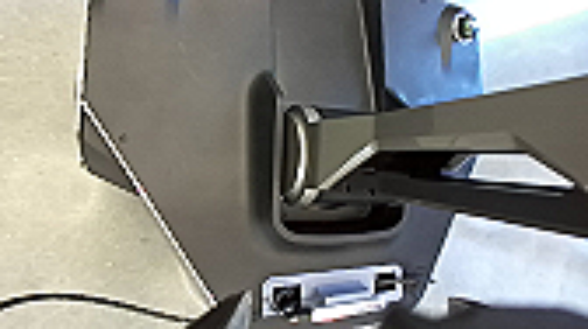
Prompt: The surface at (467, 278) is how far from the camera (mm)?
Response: Roughly 1063 mm.

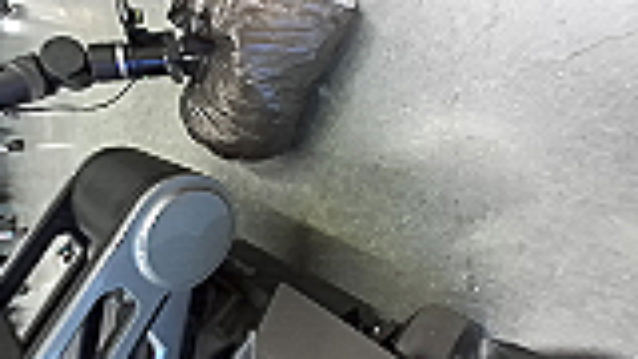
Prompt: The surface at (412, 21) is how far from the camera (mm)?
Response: Roughly 479 mm.

